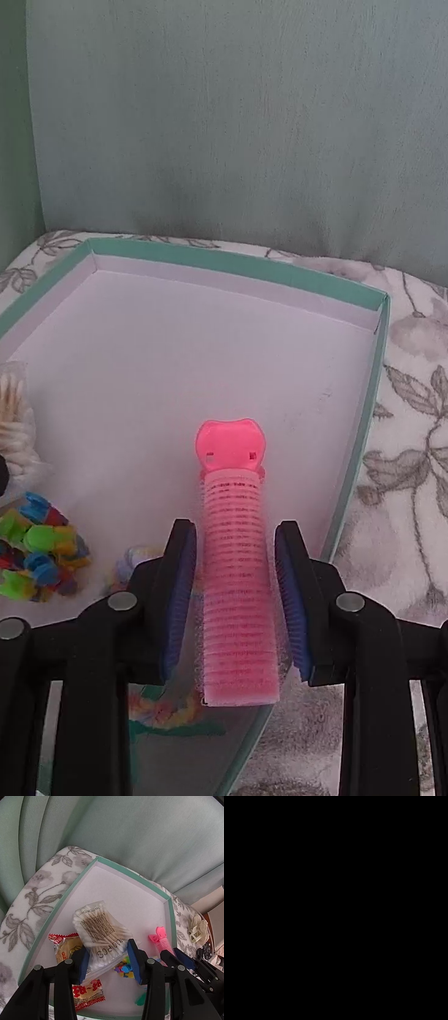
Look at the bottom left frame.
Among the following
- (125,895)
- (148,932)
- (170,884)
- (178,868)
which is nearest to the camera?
(148,932)

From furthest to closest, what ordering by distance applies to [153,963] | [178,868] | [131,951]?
[178,868], [131,951], [153,963]

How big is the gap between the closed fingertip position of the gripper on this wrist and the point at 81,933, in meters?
0.038

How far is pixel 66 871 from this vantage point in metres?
0.211

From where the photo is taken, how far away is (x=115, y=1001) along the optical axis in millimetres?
110

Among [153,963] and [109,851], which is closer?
[153,963]

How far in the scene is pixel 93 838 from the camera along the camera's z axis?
0.800ft

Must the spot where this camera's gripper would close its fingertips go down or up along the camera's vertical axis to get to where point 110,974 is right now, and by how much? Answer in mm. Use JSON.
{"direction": "down", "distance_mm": 55}

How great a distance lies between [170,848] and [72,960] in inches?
12.49

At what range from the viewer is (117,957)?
0.339ft

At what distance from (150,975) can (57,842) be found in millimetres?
300

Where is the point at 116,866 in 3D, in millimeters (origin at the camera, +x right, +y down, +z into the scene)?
(11, -103, 252)

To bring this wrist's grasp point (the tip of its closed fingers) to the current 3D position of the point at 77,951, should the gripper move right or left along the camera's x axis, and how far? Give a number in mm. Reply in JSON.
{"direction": "left", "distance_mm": 28}

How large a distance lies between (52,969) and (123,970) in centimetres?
9.3

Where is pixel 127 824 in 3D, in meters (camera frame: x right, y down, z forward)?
(0.040, -0.203, 0.196)

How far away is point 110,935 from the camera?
4.44 inches

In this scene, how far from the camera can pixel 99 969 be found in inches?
3.77

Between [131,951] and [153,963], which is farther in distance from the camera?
[131,951]

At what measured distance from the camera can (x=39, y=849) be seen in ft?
0.512

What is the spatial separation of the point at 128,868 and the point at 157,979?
30.9 centimetres

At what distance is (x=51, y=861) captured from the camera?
21.0cm

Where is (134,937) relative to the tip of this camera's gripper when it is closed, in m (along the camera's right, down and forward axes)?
(0.046, 0.010, 0.058)

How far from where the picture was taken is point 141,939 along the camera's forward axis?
0.623 feet

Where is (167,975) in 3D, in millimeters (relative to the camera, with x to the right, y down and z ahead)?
(43, 51, 61)

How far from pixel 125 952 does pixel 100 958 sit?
29mm

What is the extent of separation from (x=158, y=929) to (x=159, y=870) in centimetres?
19.9

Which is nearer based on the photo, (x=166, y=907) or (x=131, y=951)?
(x=131, y=951)
